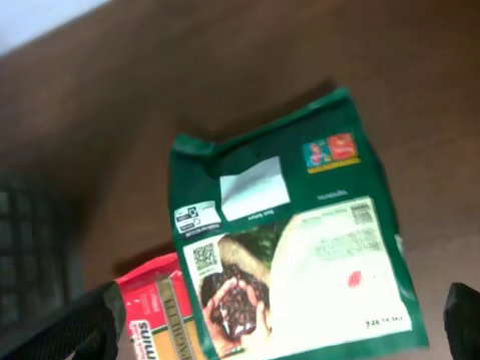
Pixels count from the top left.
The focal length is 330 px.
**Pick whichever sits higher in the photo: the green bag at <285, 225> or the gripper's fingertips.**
The green bag at <285, 225>

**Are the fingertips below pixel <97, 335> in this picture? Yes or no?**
No

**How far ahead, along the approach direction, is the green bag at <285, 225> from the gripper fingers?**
Around 16.4 centimetres

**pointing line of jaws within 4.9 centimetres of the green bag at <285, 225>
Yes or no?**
No

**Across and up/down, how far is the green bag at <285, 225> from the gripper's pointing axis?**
0.1 centimetres left and 7.9 centimetres down

